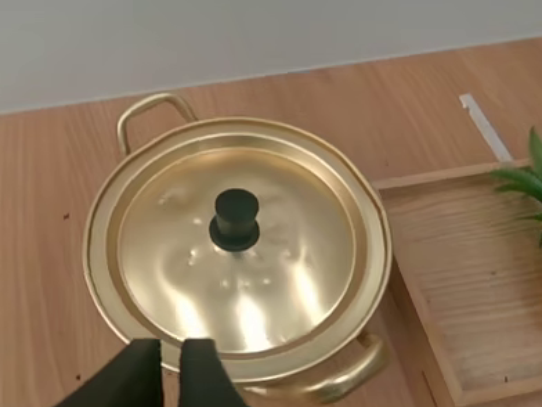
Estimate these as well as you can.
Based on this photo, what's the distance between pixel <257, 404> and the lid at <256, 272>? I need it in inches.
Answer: 3.5 inches
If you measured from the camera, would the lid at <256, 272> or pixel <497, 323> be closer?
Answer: the lid at <256, 272>
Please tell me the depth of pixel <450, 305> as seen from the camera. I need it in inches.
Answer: 13.9 inches
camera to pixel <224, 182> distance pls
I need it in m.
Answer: 0.321 metres
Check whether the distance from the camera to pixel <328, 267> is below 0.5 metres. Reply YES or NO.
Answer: YES
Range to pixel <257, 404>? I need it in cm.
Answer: 31.7 centimetres
